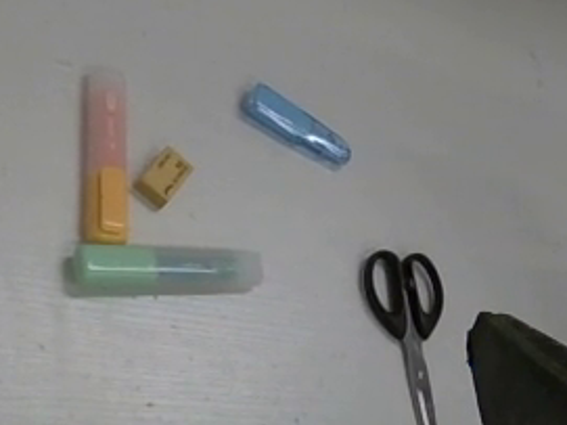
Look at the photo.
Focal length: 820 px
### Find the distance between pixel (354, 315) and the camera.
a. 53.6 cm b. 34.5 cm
a

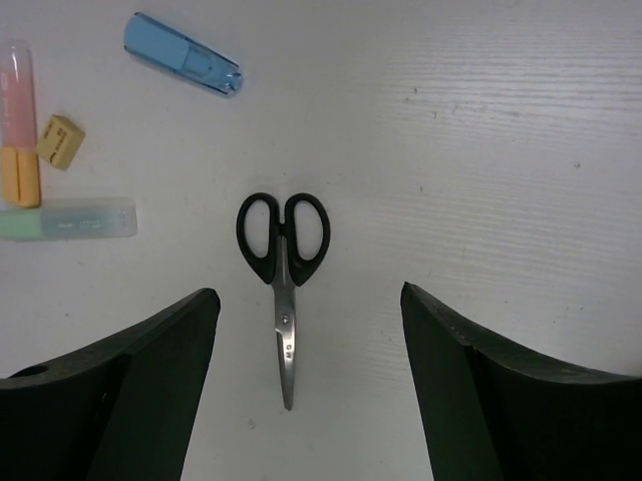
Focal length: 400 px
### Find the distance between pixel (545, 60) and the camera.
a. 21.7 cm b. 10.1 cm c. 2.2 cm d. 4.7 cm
a

